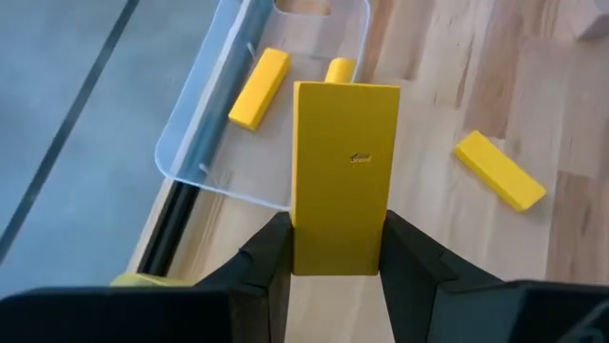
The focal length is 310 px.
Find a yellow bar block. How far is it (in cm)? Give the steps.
Pixel: (252, 103)
Edge pixels: (241, 125), (280, 51)
Apparent span = √((280 - 241)² + (125 - 51)²) = 84 px
Physical span ≈ 9.2 cm
Distance = focal length · physical span / apparent span = 310 · 9.2 / 84 = 34.0 cm
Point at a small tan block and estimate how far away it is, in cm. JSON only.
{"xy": [593, 19], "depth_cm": 28.3}
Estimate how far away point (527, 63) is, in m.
0.300
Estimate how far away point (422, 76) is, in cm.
31.5
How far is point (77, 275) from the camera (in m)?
1.272
